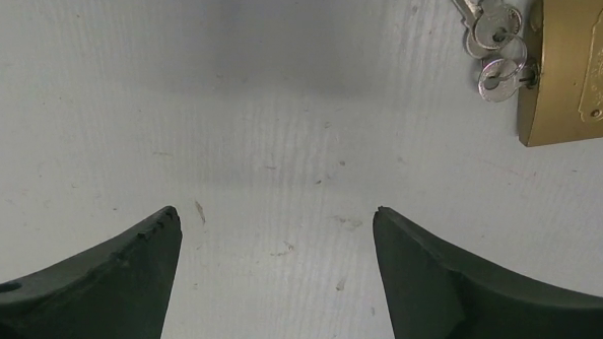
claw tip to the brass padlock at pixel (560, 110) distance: 132 millimetres
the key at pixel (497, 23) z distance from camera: 168 millimetres
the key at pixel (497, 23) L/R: Right
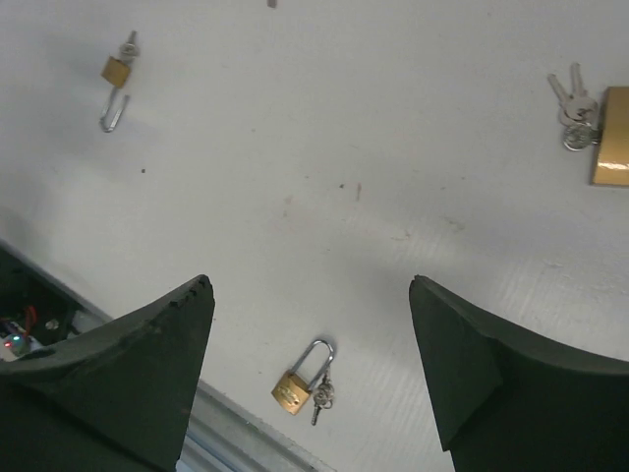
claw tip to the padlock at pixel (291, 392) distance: 223 millimetres
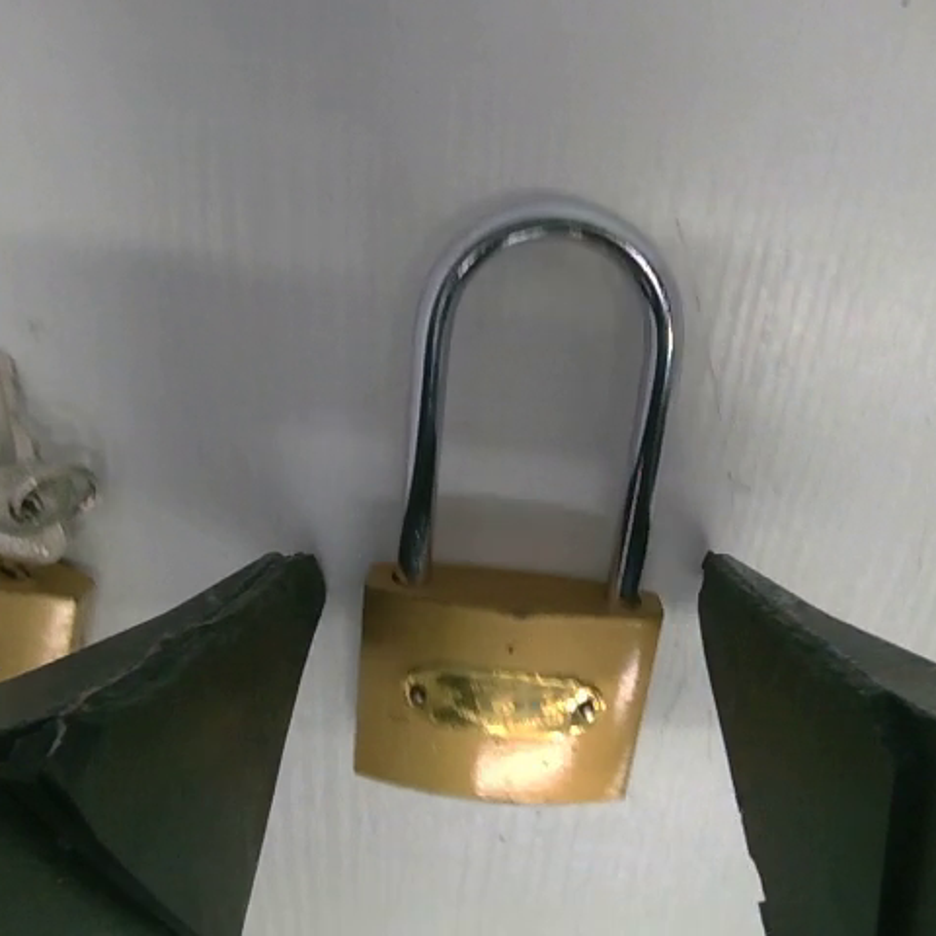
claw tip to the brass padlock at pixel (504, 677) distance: 21 millimetres
